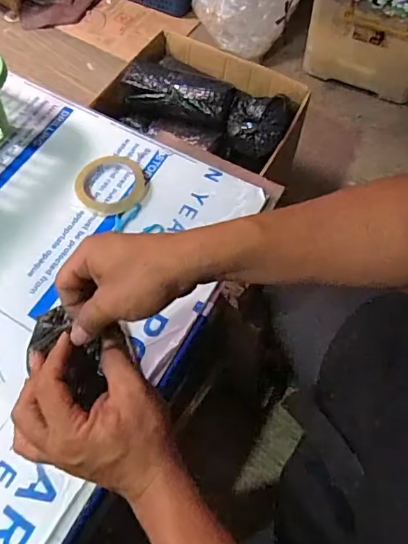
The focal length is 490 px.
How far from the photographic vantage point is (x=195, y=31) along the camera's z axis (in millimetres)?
1504

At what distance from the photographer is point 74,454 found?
35.1 centimetres

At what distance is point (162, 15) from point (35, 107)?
38.33 inches

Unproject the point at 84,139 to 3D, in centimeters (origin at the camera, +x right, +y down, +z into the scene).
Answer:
(-19.1, -21.5, 74.9)

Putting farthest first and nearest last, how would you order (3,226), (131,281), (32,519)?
(3,226)
(32,519)
(131,281)

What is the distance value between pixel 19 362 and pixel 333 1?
106.1 centimetres

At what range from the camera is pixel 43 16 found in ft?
4.864

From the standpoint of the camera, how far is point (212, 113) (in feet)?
2.817

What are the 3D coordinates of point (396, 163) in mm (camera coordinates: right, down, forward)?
(518, -304, 1297)

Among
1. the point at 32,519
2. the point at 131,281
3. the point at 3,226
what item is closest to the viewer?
the point at 131,281

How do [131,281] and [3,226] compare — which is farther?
[3,226]

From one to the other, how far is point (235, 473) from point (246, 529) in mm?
88

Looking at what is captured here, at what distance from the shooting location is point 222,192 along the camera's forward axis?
0.709m

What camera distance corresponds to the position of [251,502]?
1.015 meters

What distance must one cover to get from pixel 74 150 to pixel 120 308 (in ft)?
1.571

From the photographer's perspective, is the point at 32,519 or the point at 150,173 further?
the point at 150,173

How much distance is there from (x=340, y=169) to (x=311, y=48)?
0.366 m

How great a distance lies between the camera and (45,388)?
1.175ft

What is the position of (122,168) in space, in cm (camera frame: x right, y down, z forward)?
(-12.3, -16.1, 71.8)

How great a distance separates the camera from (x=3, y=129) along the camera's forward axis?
72.8 cm

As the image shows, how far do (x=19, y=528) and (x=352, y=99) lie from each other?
4.294 ft

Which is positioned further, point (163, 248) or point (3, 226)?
point (3, 226)

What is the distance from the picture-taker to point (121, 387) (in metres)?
0.370
